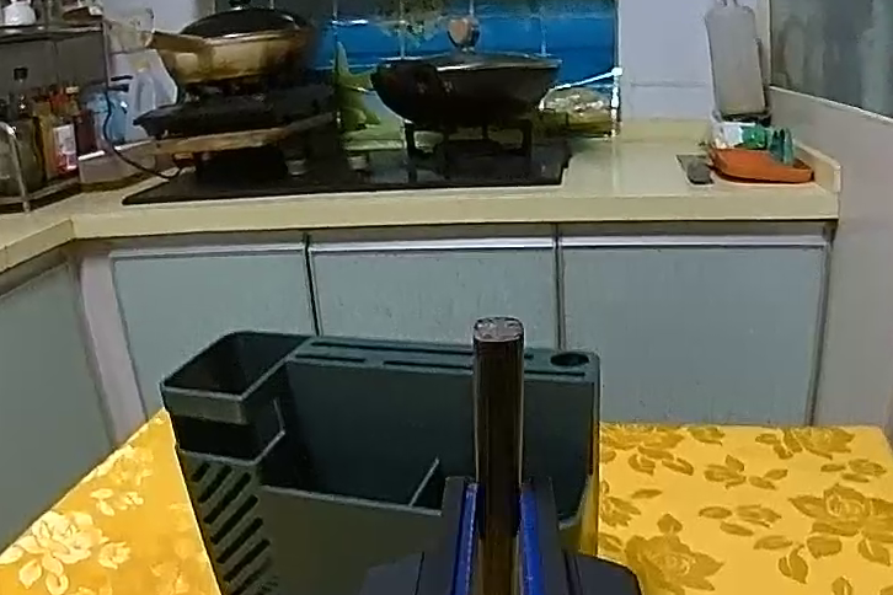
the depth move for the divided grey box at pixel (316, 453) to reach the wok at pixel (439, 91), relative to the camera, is farther
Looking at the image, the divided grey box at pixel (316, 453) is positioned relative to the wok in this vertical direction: down.
